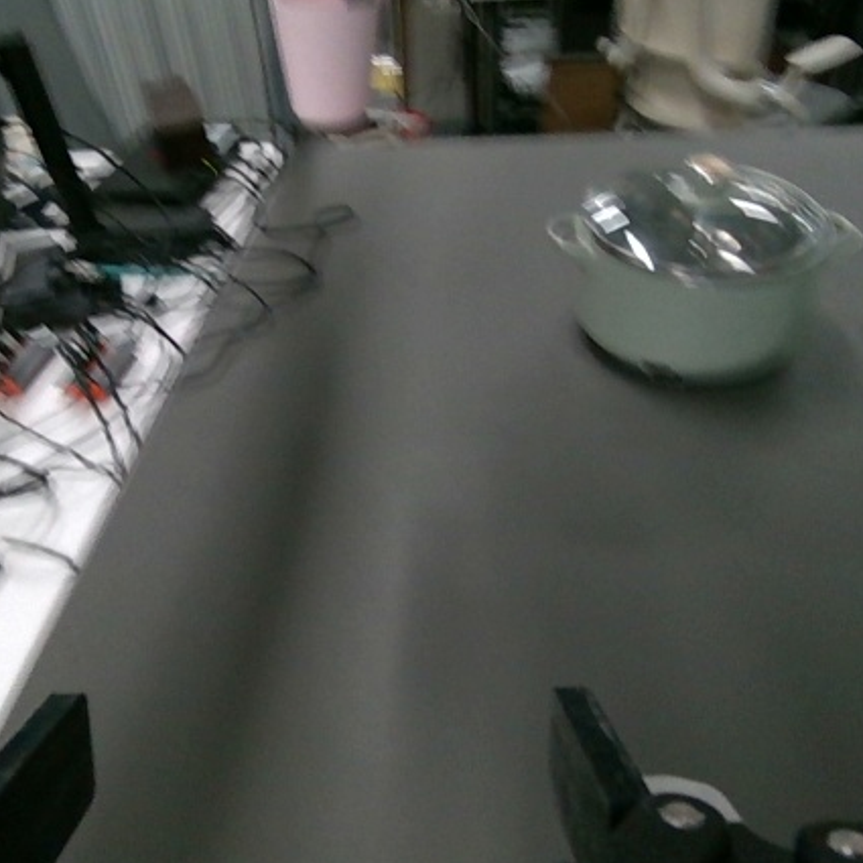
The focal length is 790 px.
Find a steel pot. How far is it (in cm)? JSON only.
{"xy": [701, 252], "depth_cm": 75.8}
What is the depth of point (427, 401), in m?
0.86
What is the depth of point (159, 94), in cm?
131.7
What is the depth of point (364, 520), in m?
0.74
